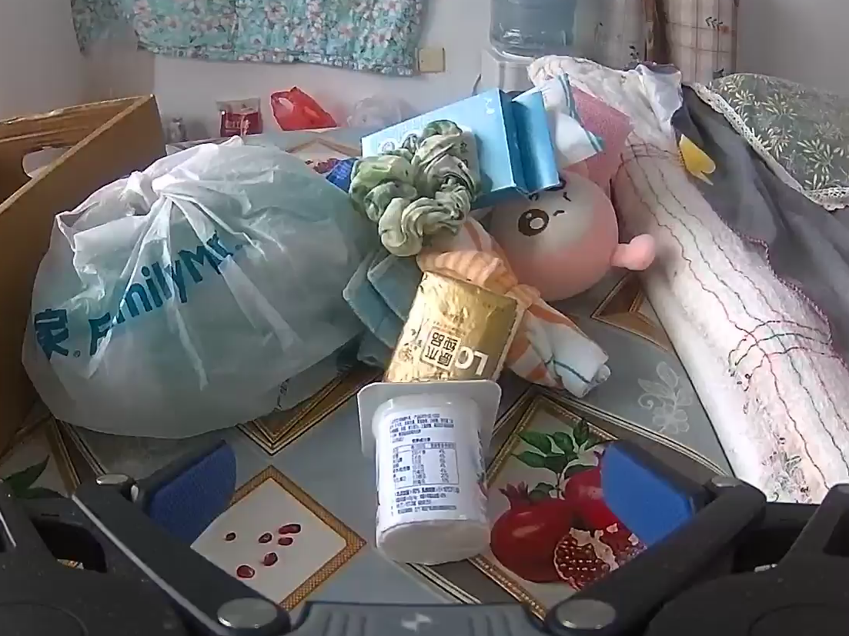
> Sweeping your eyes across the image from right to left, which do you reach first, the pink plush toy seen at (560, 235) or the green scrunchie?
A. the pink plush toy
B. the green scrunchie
A
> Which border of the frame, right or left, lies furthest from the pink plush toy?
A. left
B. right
A
